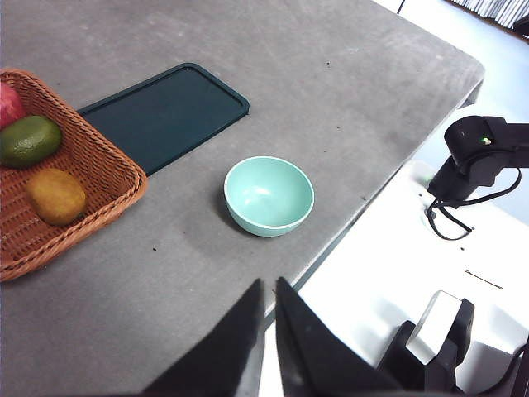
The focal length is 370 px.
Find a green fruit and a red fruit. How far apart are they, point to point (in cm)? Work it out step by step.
Green fruit: at (34, 136), depth: about 46.5 cm
Red fruit: at (11, 111), depth: about 47.4 cm
Offset across the image: about 4.8 cm
Depth offset = 47.4 - 46.5 = 0.9 cm
Total distance = sqrt(offset across the image^2 + depth offset^2) = sqrt(4.8^2 + 0.9^2) = 4.9 cm
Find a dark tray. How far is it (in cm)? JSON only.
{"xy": [157, 120], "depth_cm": 60.2}
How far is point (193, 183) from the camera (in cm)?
54.4
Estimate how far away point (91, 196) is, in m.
0.49
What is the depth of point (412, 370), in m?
0.42
